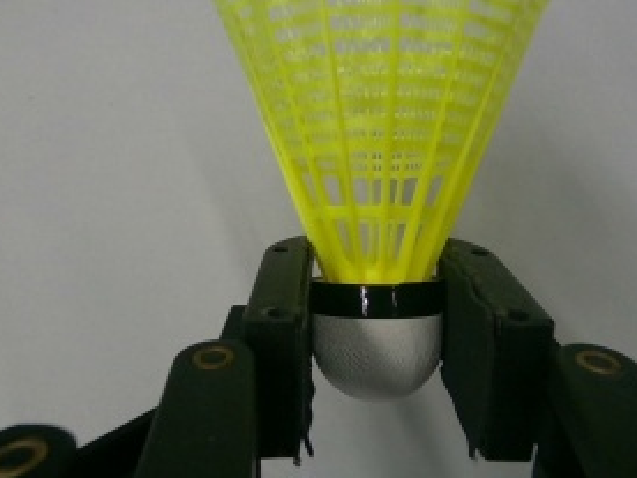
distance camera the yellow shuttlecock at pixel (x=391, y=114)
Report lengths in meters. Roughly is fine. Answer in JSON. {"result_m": 0.07}
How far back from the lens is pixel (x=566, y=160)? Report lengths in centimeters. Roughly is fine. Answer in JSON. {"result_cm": 15}
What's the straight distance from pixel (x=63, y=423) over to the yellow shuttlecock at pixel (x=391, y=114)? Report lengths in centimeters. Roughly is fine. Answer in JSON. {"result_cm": 13}
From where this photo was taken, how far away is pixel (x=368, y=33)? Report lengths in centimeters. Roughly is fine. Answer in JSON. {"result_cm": 6}
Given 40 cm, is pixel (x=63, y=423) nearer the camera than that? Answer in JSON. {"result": true}
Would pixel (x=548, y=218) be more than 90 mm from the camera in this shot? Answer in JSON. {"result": true}
